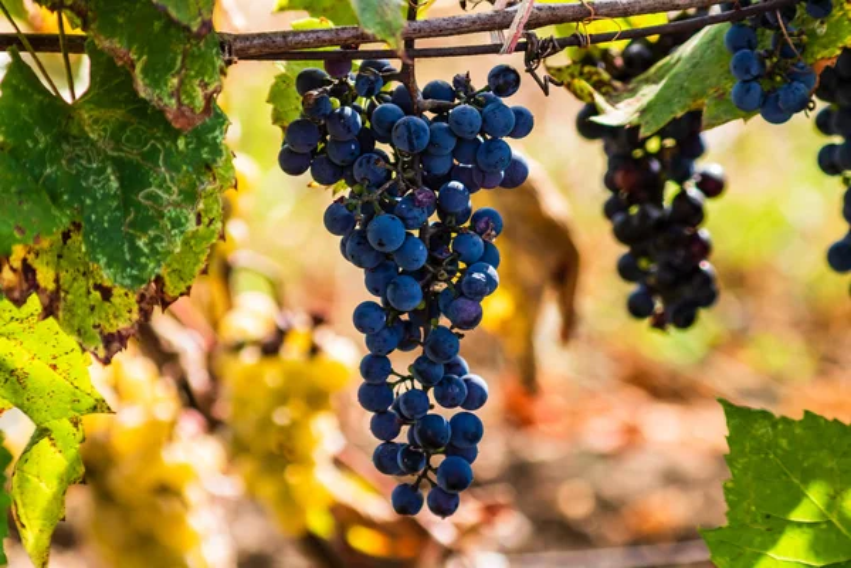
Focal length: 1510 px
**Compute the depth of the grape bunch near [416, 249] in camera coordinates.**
55.7 cm

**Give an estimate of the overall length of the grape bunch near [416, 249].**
17.0 cm

